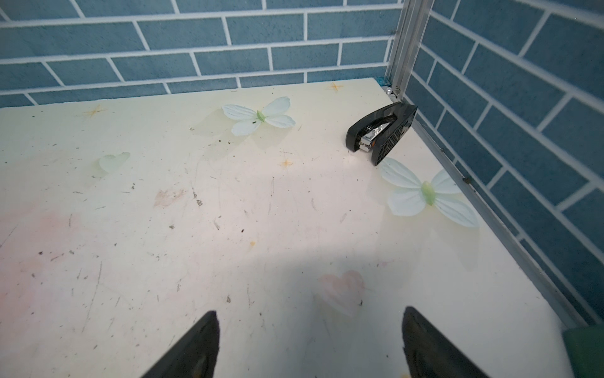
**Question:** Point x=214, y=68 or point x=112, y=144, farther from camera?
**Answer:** point x=214, y=68

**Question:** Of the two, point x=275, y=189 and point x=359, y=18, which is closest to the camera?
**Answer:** point x=275, y=189

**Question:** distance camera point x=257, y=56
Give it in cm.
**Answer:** 37.0 cm

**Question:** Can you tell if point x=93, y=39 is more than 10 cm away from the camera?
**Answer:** yep

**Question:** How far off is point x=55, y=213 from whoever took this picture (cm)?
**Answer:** 21.5 cm

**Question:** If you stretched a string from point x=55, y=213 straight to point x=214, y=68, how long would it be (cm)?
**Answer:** 29.1 cm

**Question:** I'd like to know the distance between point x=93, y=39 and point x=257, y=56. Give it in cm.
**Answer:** 24.0 cm

